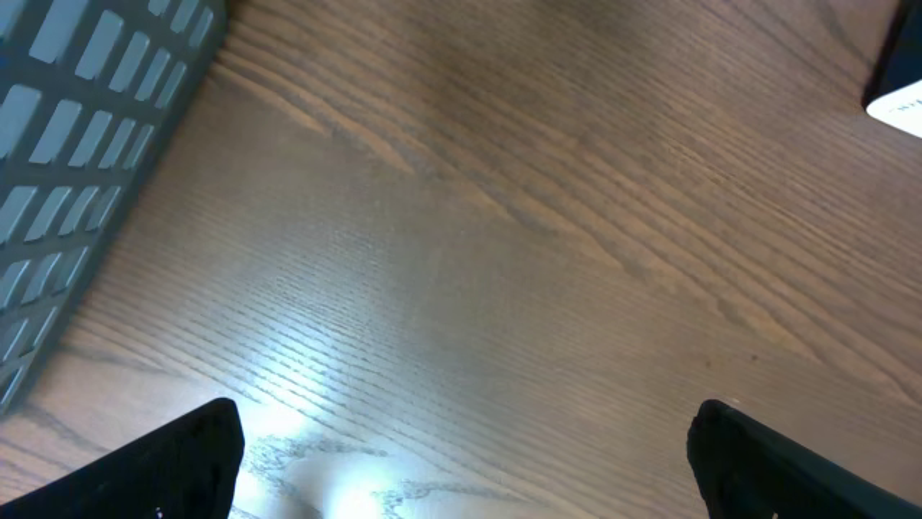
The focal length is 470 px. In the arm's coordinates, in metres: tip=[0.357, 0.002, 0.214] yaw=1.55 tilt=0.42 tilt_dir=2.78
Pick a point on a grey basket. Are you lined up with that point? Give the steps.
Grey basket: at (104, 58)
Spot straight below the gripper: (412, 288)
Gap right in the picture ~ -0.126 m
Gap up in the picture ~ 0.104 m
Picture right, in the arm's axes = (cos(yaw), sin(yaw)) = (cos(1.55), sin(1.55)) = (0.021, 1.000)
Picture up, in the arm's axes = (-sin(yaw), cos(yaw)) = (-1.000, 0.021)
Move = gap right * picture right + gap up * picture up = -0.126 * (0.021, 1.000) + 0.104 * (-1.000, 0.021) = (-0.107, -0.124) m
Target = tip + move = (0.357, 0.002) + (-0.107, -0.124) = (0.250, -0.122) m
Distance to move = sqrt((-0.107)**2 + (-0.124)**2) = 0.164 m
Lined up (within 0.02 m)? 0.164 >= 0.02, so no
